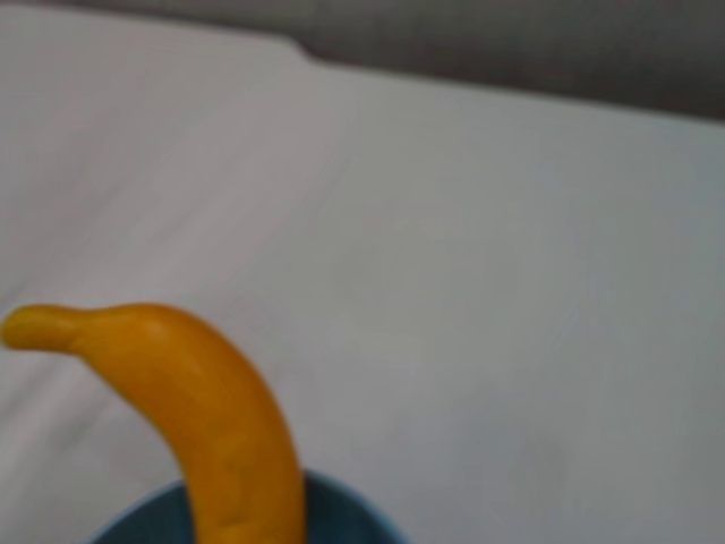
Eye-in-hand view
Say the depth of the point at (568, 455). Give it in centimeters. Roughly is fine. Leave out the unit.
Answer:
31
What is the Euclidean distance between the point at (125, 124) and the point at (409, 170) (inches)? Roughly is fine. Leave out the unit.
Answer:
8
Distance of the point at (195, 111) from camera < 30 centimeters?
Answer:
No
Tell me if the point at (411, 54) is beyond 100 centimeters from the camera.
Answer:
No
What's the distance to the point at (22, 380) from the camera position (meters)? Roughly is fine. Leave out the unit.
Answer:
0.36
